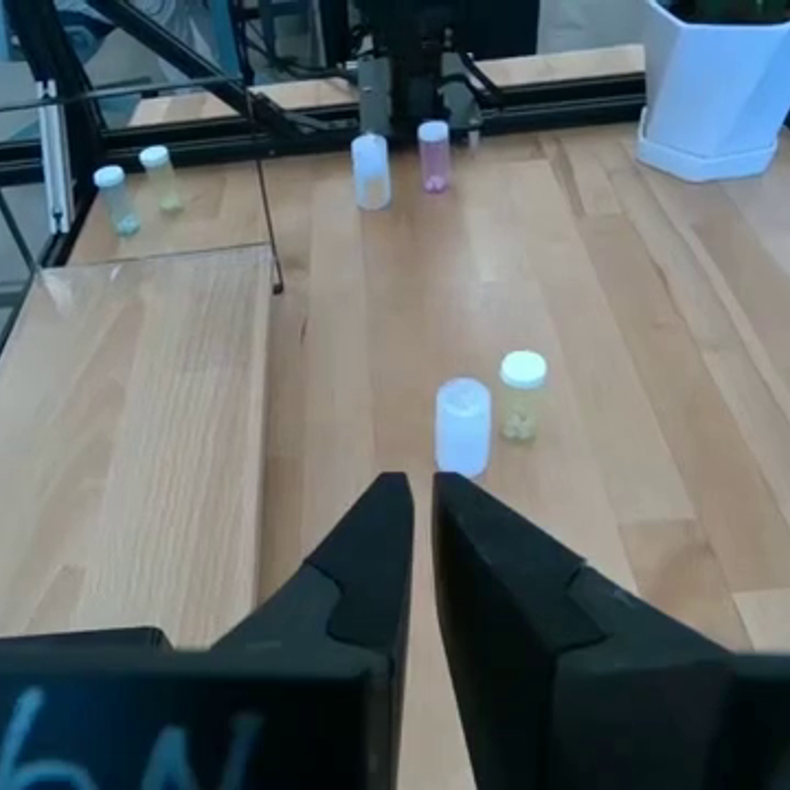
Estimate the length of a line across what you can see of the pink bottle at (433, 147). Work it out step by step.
Actual size ≈ 6.6 cm
Edges: (433, 121), (433, 192)
Size in the image = 192 - 121 = 71 px
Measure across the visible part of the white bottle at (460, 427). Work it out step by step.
Actual size ≈ 3.3 cm
Edges: (435, 427), (490, 427)
Size in the image = 490 - 435 = 55 px
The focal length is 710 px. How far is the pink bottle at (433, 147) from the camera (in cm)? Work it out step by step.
Depth = focal length × actual size / size in the image = 710 × 6.6 / 71 = 66.0 cm
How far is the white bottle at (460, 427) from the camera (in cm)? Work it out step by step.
Depth = focal length × actual size / size in the image = 710 × 3.3 / 55 = 42.6 cm
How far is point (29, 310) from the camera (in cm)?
55.1
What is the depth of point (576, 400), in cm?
48.9
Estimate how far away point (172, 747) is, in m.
0.035
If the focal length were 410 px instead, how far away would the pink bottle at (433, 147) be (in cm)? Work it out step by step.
Depth = focal length × actual size / size in the image = 410 × 6.6 / 71 = 38.1 cm
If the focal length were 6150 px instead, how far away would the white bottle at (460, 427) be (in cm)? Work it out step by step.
Depth = focal length × actual size / size in the image = 6150 × 3.3 / 55 = 369.0 cm
